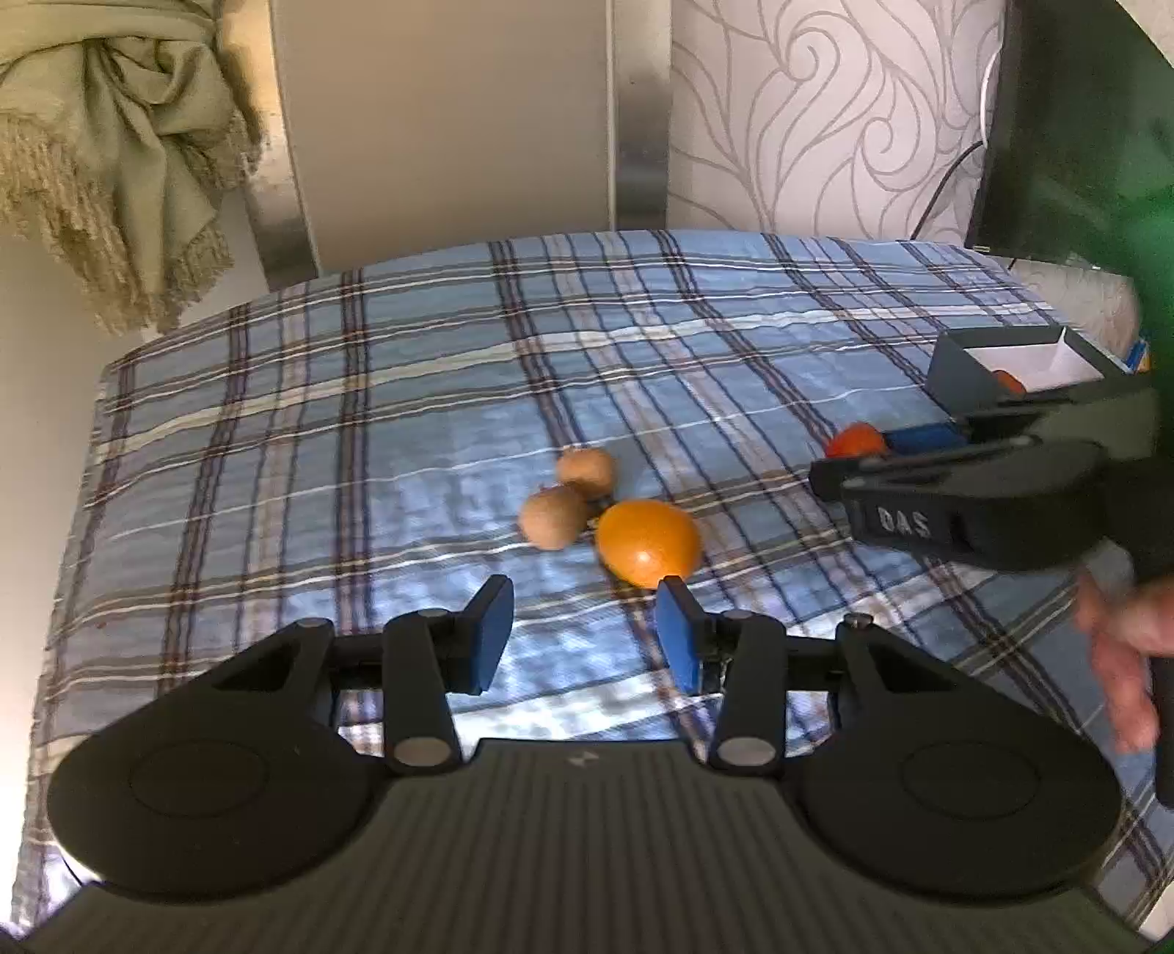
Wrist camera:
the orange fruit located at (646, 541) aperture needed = 4 cm
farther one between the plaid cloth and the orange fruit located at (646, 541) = The plaid cloth
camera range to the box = 29 cm
